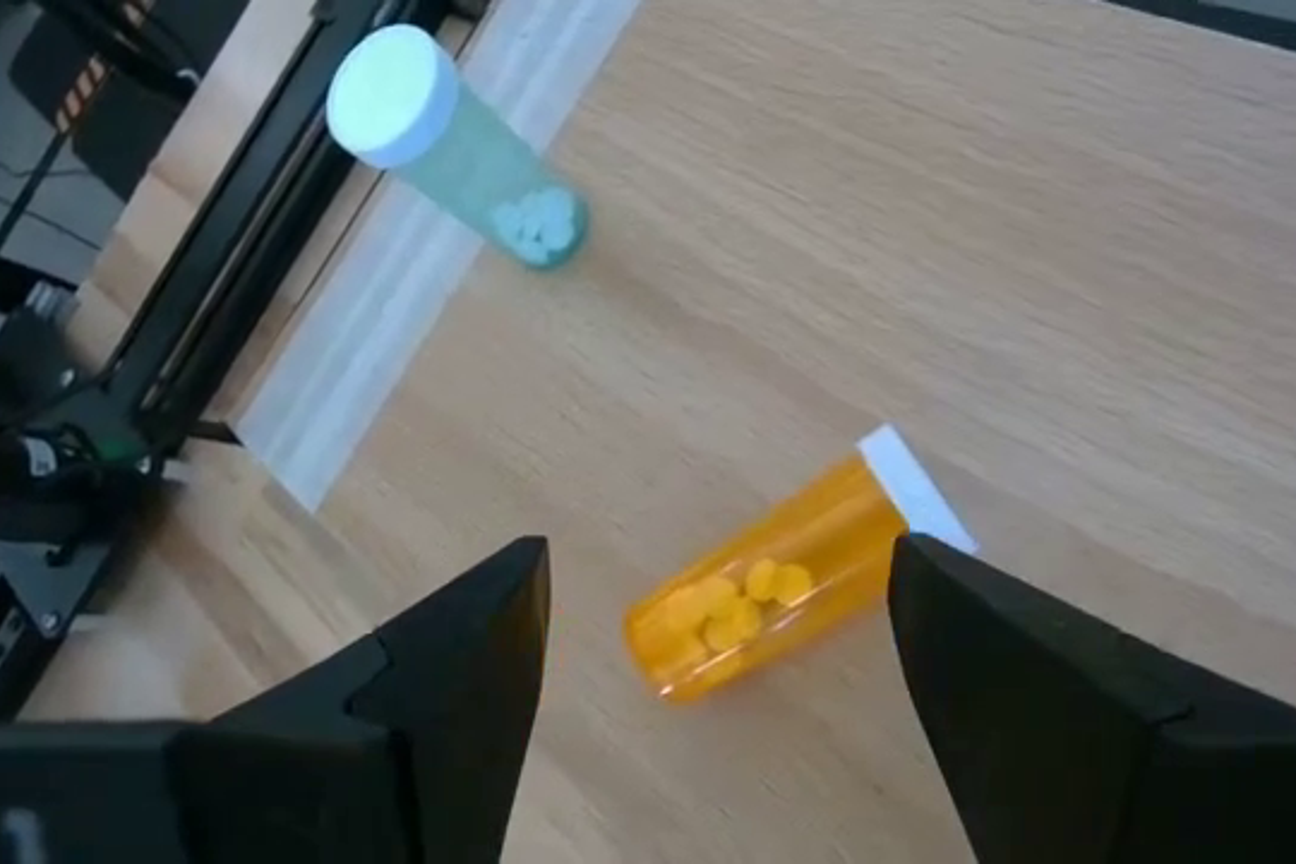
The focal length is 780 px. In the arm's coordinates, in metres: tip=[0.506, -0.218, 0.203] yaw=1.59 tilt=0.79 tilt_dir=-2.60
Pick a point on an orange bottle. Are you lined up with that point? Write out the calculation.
Orange bottle: at (786, 579)
Spot straight below the gripper: (805, 595)
Gap right in the picture: about -0.003 m
Gap up in the picture: about 0.003 m
Picture right, in the arm's axes = (cos(yaw), sin(yaw)) = (cos(1.59), sin(1.59)) = (-0.019, 1.000)
Picture up, in the arm's axes = (-sin(yaw), cos(yaw)) = (-1.000, -0.019)
Move = gap right * picture right + gap up * picture up = -0.003 * (-0.019, 1.000) + 0.003 * (-1.000, -0.019) = (-0.003, -0.003) m
Target = tip + move = (0.506, -0.218) + (-0.003, -0.003) = (0.503, -0.221) m
Length of the move = sqrt((-0.003)^2 + (-0.003)^2) = 0.004 m
Lined up (within 0.02 m)? 0.004 < 0.02, so yes
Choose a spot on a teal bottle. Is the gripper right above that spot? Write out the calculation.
Teal bottle: at (457, 147)
Spot straight below the gripper: (805, 595)
Gap right in the picture: about -0.052 m
Gap up in the picture: about 0.085 m
Picture right, in the arm's axes = (cos(yaw), sin(yaw)) = (cos(1.59), sin(1.59)) = (-0.019, 1.000)
Picture up, in the arm's axes = (-sin(yaw), cos(yaw)) = (-1.000, -0.019)
Move = gap right * picture right + gap up * picture up = -0.052 * (-0.019, 1.000) + 0.085 * (-1.000, -0.019) = (-0.084, -0.054) m
Target = tip + move = (0.506, -0.218) + (-0.084, -0.054) = (0.422, -0.272) m
Length of the move = sqrt((-0.084)^2 + (-0.054)^2) = 0.100 m
Lined up (within 0.02 m)? 0.100 >= 0.02, so no
